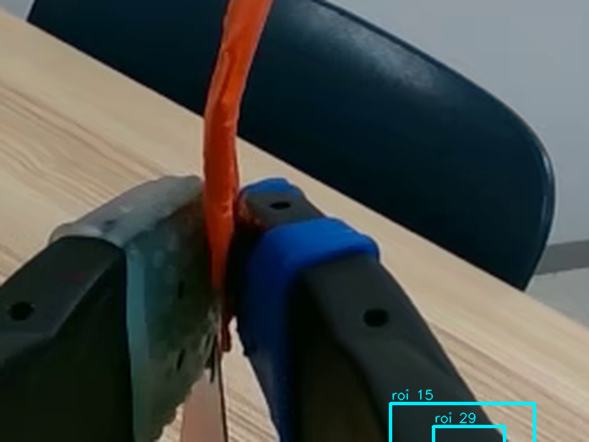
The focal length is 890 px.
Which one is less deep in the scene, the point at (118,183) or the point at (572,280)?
The point at (118,183).
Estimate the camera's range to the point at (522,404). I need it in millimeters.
505 mm.
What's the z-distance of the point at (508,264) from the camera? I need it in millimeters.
600 mm.
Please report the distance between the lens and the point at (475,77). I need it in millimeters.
1358 mm.
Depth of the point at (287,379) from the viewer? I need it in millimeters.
106 mm.
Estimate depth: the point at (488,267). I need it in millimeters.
607 mm.
